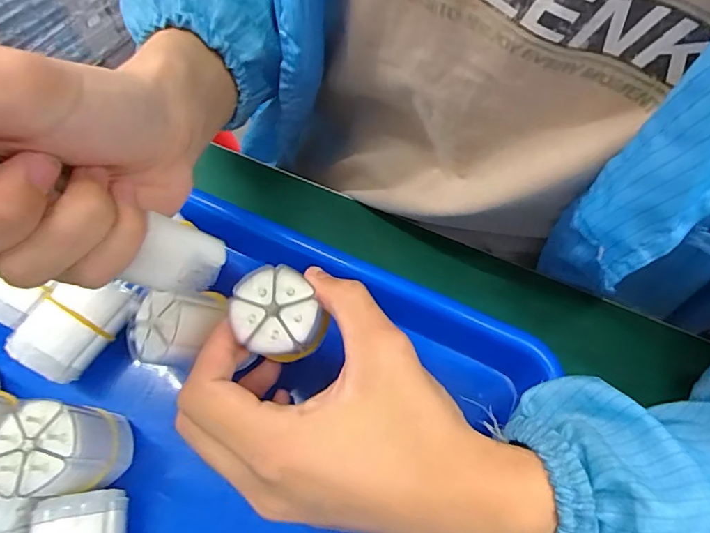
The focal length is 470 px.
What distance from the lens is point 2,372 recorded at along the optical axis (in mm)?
275

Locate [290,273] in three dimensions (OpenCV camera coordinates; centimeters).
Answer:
(-2.9, 0.3, 21.4)

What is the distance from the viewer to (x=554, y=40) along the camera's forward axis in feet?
0.55

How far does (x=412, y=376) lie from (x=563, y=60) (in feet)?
0.45

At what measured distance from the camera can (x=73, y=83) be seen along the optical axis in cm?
15.2

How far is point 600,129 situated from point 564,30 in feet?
0.16

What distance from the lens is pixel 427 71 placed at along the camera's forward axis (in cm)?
21.7

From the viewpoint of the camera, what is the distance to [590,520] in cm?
17.1

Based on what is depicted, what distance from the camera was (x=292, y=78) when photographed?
27.9 cm

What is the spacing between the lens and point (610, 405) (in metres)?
0.19

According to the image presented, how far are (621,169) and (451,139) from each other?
0.309ft

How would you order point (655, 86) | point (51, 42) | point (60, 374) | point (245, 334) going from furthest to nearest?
point (51, 42)
point (60, 374)
point (245, 334)
point (655, 86)

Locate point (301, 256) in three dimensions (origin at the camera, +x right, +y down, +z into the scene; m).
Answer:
(-0.030, -0.006, 0.265)

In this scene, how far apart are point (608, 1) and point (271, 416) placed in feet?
0.61

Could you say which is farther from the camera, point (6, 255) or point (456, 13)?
point (456, 13)

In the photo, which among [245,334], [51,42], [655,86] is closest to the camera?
[655,86]

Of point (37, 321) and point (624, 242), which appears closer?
point (624, 242)

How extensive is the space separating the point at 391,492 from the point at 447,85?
0.18 meters

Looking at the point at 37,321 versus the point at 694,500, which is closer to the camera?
the point at 694,500

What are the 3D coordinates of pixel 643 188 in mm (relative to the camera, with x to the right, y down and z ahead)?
(100, -27, 160)

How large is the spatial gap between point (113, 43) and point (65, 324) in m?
0.56

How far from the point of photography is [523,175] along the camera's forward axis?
0.730 feet

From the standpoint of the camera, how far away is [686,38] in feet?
0.49
